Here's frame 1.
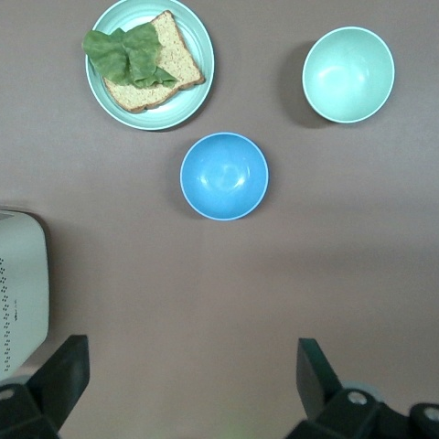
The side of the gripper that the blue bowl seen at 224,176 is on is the right.
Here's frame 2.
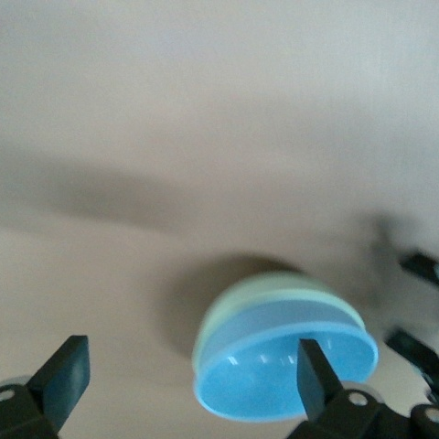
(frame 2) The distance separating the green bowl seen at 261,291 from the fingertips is 96 mm.
